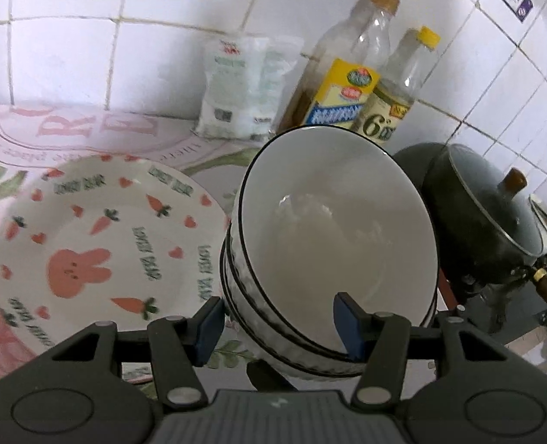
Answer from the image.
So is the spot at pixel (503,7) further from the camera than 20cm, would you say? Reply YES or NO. YES.
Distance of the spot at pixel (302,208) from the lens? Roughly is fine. ~19cm.
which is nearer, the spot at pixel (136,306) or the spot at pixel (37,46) The spot at pixel (136,306).
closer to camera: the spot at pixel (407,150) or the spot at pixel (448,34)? The spot at pixel (448,34).
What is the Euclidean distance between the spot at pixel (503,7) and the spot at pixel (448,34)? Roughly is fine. ~13cm.
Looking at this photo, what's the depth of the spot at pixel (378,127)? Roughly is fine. ~45cm.
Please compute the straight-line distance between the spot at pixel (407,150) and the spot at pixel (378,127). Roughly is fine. ~18cm.
